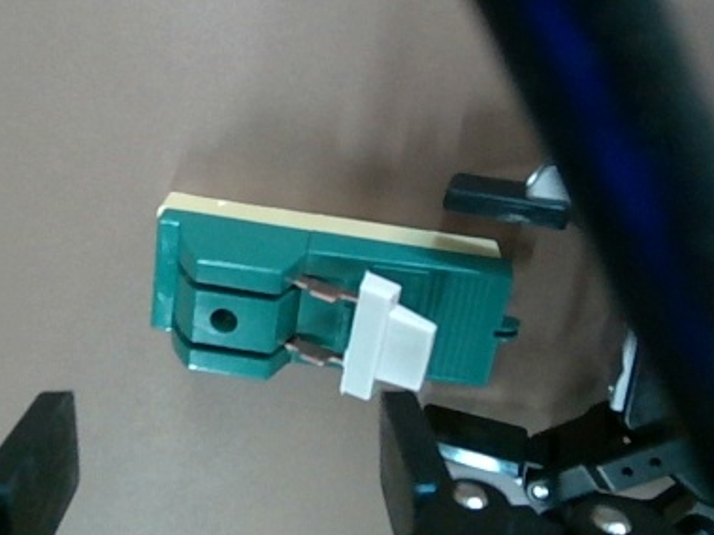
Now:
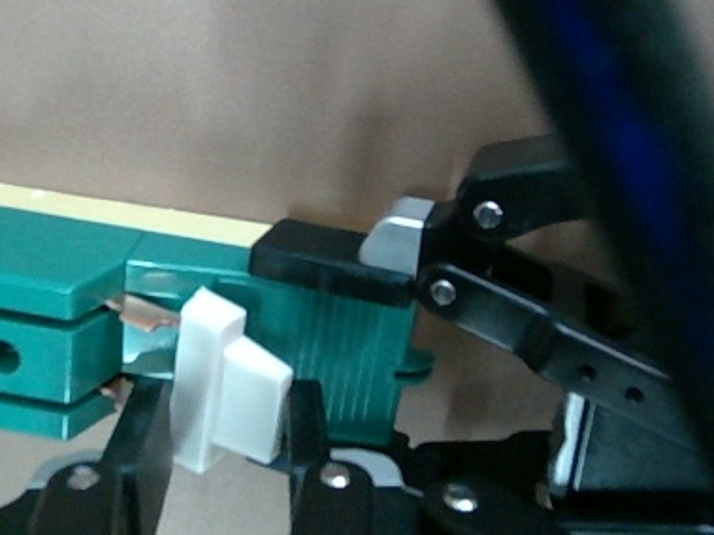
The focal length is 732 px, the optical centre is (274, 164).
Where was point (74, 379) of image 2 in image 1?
[275, 336]
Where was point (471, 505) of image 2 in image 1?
on the gripper
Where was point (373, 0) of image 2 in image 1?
[479, 64]
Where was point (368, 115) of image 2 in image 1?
[472, 145]
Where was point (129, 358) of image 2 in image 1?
[301, 323]
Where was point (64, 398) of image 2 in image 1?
[267, 350]
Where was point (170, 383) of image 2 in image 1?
[343, 338]
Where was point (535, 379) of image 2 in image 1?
[590, 337]
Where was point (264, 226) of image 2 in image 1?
[398, 228]
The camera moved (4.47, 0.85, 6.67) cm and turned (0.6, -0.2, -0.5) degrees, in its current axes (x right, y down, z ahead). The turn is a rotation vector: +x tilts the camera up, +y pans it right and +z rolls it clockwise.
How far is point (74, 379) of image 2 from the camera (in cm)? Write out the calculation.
Match in image 1: (275, 336)
Lens distortion: small
Without the rotation = (275, 336) rotated by (-0.6, 0.2, 0.5) degrees = (276, 344)
Disparity in x = 276 - 74 = 202 px
Pixels from centre = 276 - 274 = 2 px
Depth = (focal length × move right - pixels from centre × move ahead) / disparity = (732 × 4.47 - 2 × 6.67) / 202 = (3272.04 - 13.34) / 202 = 3258.7 / 202 = 16.1 cm
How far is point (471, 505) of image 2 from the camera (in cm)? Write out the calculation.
Match in image 1: it moves with the camera, so can't triangulate
Depth ≈ 10.7 cm
